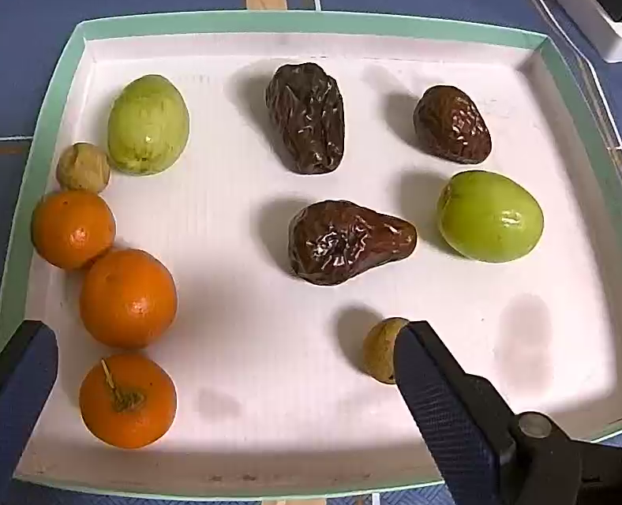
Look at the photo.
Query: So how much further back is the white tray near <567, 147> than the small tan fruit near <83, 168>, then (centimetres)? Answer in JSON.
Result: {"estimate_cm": 6.5}
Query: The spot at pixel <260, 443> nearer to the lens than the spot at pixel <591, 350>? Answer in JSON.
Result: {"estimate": true}
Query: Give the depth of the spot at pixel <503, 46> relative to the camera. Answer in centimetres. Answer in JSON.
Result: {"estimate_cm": 27.5}
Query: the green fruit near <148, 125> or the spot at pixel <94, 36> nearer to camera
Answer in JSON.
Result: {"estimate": "green fruit near <148, 125>"}
